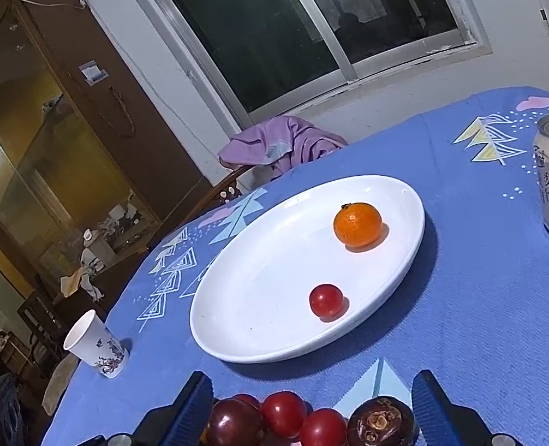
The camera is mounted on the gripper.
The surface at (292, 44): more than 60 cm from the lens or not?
Yes
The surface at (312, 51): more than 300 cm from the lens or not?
No
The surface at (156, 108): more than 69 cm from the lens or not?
Yes
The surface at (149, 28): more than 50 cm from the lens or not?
Yes
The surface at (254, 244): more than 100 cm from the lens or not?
No
